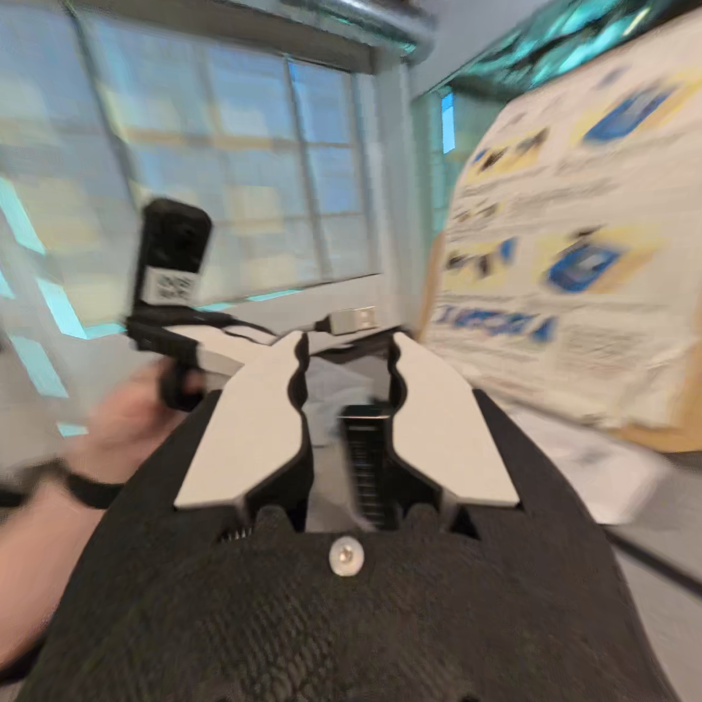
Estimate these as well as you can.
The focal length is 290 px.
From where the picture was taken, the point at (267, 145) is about 107.3 inches away.
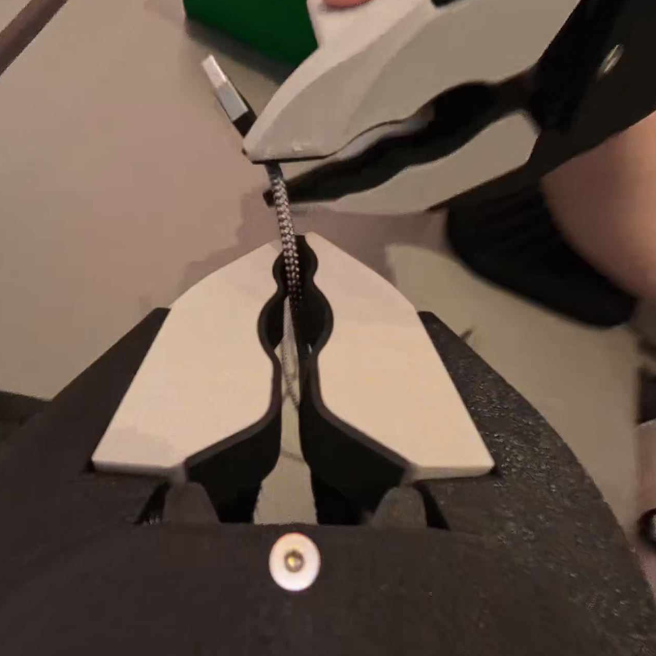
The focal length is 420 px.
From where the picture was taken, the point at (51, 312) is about 10.4 inches away.
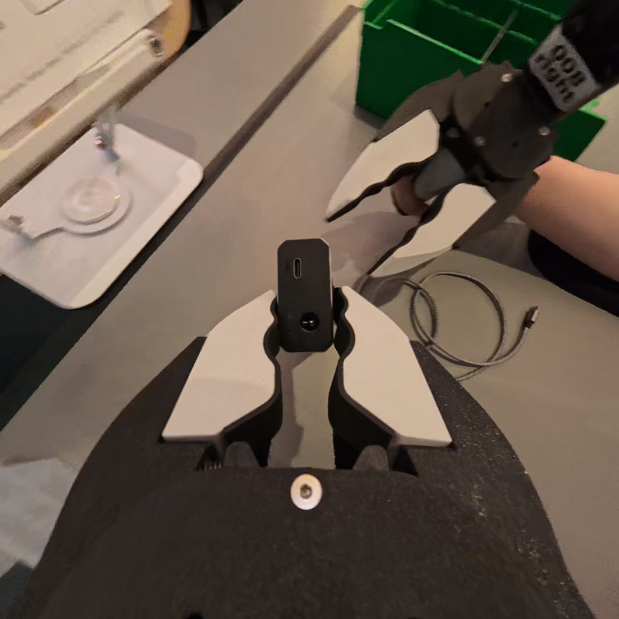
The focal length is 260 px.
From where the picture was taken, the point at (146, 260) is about 11.6 inches away.
